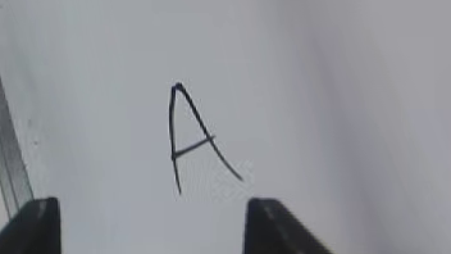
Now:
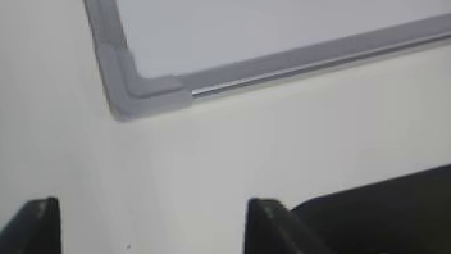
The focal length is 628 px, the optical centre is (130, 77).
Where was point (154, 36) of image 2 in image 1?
out of view
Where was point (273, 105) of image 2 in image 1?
out of view
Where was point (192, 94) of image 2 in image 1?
out of view
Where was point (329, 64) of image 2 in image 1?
out of view
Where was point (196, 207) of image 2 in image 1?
out of view
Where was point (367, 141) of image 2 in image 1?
out of view
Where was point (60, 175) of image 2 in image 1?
out of view
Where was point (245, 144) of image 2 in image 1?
out of view
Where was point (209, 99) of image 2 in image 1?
out of view
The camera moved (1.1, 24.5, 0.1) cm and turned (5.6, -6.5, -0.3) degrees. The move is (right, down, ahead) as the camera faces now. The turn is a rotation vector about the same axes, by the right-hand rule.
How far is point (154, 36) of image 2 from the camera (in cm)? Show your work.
Match in image 1: out of view, so can't triangulate
Depth ≈ 39.4 cm
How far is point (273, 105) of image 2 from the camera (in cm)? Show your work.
Match in image 1: out of view, so can't triangulate
Depth ≈ 39.0 cm
